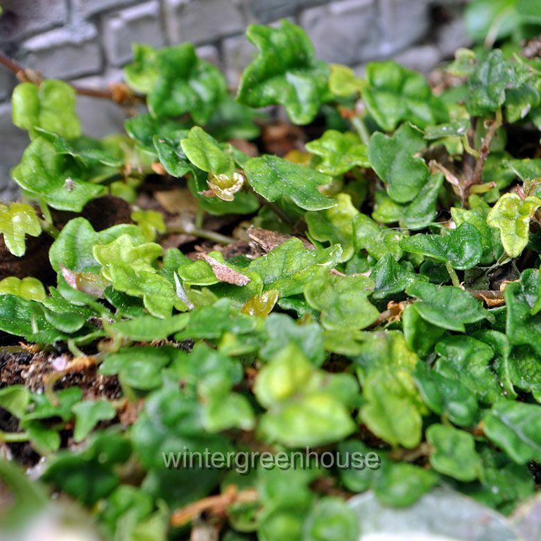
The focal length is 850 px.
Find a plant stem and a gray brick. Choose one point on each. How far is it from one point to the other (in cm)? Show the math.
Plant stem: pixel (201, 234), depth ≈ 13.1 cm
Gray brick: pixel (64, 52), depth ≈ 14.5 cm
Difference across the image ≈ 4.0 cm
Depth difference = 14.5 - 13.1 = 1.4 cm
Straight-line distance = sqrt(difference across the image^2 + depth difference^2) = sqrt(4.0^2 + 1.4^2) = 4.2 cm
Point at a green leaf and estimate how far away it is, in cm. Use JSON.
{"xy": [284, 72], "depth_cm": 13.4}
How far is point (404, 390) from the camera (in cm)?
10.0
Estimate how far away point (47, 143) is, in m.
0.12
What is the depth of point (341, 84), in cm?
13.4
